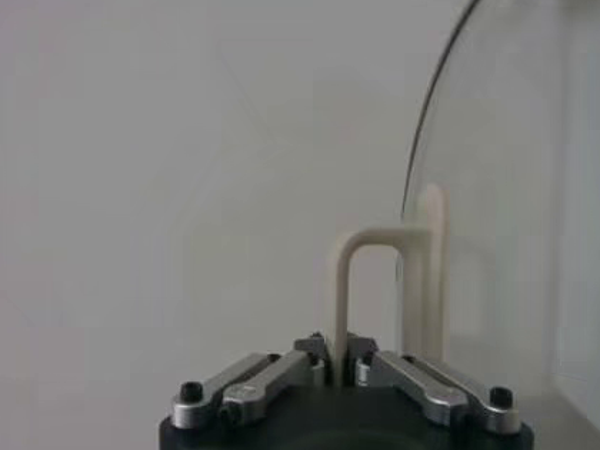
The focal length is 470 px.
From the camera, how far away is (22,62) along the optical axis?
450mm

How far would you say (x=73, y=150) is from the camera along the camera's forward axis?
42.9cm

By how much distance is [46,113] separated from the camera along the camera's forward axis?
1.443 ft

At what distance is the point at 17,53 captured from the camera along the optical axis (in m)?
0.452

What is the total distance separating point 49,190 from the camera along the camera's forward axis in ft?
1.427
